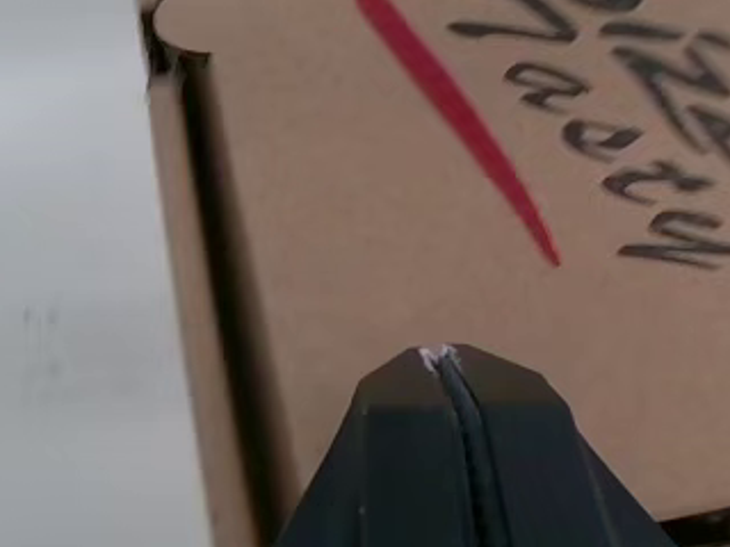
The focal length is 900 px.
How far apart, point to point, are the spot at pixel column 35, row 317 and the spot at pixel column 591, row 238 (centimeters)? Taking depth into account, the spot at pixel column 35, row 317 and the spot at pixel column 591, row 238 are 10.3 centimeters apart.
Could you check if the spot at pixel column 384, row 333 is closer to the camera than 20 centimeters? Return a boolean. true
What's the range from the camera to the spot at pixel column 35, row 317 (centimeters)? The range from the camera to the spot at pixel column 35, row 317 is 16.5 centimeters.
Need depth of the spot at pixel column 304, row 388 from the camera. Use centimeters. Looking through the camera, the spot at pixel column 304, row 388 is about 10.5 centimeters away.
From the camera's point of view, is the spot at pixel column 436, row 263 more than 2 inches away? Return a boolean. true
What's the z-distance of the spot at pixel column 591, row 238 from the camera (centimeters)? The estimated depth of the spot at pixel column 591, row 238 from the camera is 11.9 centimeters.
